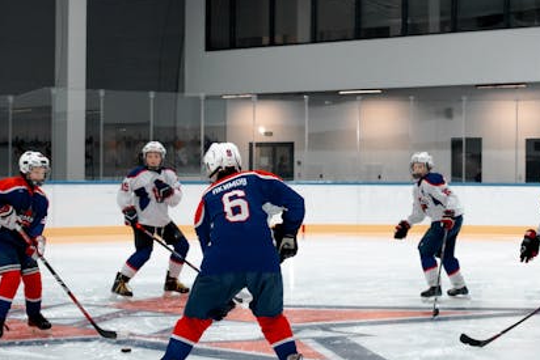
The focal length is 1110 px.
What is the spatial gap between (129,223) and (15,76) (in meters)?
15.1

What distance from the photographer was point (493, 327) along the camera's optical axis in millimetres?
7040

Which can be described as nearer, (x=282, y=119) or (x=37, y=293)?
(x=37, y=293)

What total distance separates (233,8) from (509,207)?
8507 mm

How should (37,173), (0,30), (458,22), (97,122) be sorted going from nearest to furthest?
(37,173)
(97,122)
(458,22)
(0,30)

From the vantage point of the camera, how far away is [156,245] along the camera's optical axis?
1369 cm

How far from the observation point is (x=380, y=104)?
17.7 meters

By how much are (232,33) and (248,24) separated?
0.40 metres

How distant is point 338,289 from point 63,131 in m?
7.95

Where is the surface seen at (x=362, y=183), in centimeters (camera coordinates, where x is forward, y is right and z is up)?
(1690, 141, -6)

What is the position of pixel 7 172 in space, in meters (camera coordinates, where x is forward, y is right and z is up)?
(15.60, -3.62, 0.11)

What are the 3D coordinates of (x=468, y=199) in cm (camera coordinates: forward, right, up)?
(1638, 296, -30)

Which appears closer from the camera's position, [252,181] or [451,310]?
[252,181]

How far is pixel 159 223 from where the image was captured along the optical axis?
8.92 meters

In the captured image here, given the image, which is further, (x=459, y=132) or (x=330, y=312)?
(x=459, y=132)

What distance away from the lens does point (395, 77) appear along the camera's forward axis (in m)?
20.0

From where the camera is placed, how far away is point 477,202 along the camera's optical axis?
642 inches

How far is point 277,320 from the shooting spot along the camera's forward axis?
472 cm

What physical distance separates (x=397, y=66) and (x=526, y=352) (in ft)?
46.9

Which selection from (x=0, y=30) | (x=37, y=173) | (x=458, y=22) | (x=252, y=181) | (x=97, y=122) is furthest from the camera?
(x=0, y=30)

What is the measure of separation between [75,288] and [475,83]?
11.2 meters

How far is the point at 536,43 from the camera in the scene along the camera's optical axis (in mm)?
18318

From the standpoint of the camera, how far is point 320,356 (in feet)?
19.3
